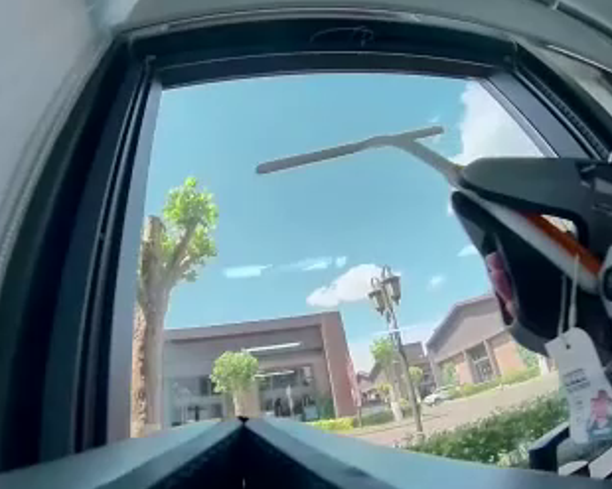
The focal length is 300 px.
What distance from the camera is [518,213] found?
173mm

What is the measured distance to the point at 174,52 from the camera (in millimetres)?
433

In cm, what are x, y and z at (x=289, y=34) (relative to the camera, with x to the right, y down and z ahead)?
(-1.6, -36.1, 46.7)

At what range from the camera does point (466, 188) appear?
19.2 cm

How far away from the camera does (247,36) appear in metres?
0.454

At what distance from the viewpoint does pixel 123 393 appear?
7.40 inches

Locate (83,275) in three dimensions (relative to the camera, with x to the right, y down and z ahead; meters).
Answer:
(-0.174, 0.022, 0.195)

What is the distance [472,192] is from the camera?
19.1cm

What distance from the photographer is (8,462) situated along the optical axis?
0.096 m

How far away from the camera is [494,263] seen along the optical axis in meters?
0.182

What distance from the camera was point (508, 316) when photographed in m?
0.169

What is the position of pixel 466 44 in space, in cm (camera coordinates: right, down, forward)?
(34.1, -40.8, 54.5)
